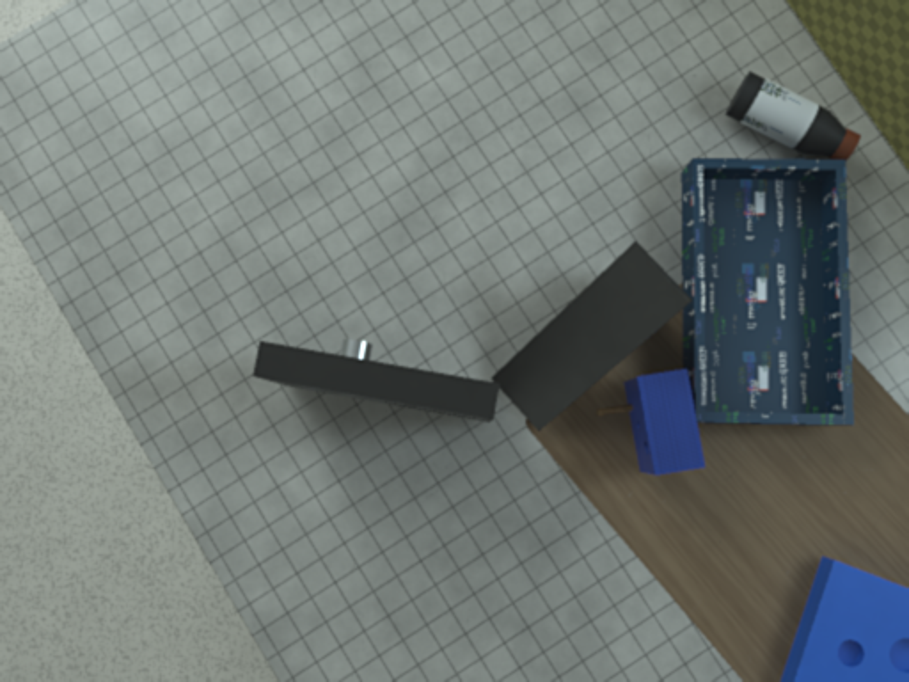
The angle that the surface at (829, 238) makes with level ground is 87°.
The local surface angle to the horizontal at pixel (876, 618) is 0°.
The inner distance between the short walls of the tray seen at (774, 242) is 217 millimetres.
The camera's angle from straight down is 6°.
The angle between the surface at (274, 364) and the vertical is 90°.
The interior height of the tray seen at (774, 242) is 33 millimetres.
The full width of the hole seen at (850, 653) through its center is 23 millimetres.
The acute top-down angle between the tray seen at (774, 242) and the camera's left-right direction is 89°.
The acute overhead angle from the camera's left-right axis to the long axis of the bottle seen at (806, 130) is 28°.
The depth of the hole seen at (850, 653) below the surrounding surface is 10 millimetres.
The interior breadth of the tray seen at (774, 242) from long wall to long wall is 117 millimetres.
